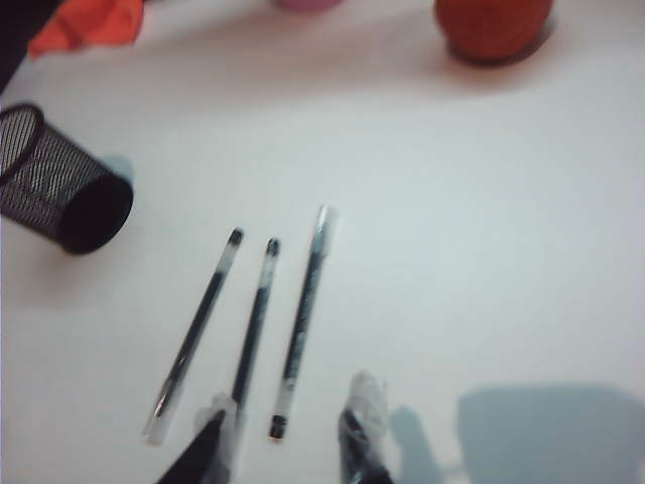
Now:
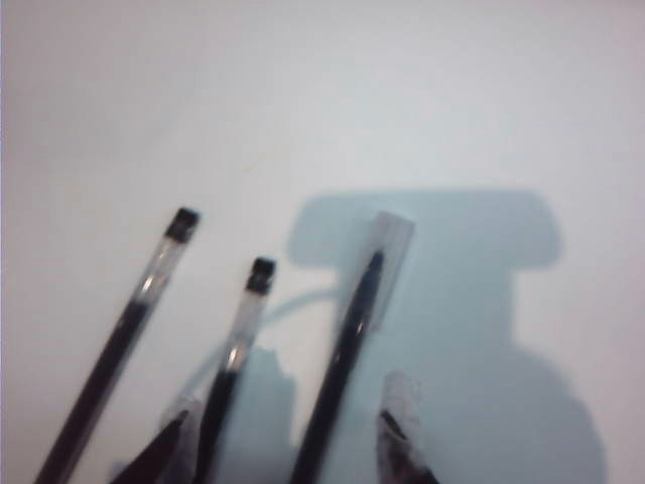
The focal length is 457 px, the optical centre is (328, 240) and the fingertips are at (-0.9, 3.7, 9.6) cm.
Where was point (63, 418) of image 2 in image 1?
[182, 341]
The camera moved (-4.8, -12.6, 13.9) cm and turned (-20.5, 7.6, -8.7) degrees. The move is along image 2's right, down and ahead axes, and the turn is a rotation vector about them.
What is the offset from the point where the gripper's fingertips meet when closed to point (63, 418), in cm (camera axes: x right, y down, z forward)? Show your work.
In image 1: (182, 341)
Lens distortion: small
Corrected for the turn = (182, 341) rotated by (20.5, -7.6, 8.7) degrees = (111, 148)
Shift in y = 148 - 418 = -270 px
Pixels from centre = 148 - 240 = -92 px
Depth = (focal length · move down - pixels from centre · move ahead) / shift = (457 · (-12.6) - (-92) · 13.9) / (-270) = (-5758.2 - (-1278.8)) / (-270) = -4479.4 / (-270) = 16.6 cm
Right of the camera = (x - centre x) · depth / focal length = (63 - 328) · 16.6 / 457 = -9.6 cm
Down from the camera = (y - centre y) · depth / focal length = (418 - 240) · 16.6 / 457 = 6.5 cm
From the fingertips = (right, down, depth) - fingertips = (-9.6, 6.5, 16.6) - (-0.9, 3.7, 9.6) = (-8.7, 2.8, 7.0) cm
Would the fingertips close on that exact spot? no
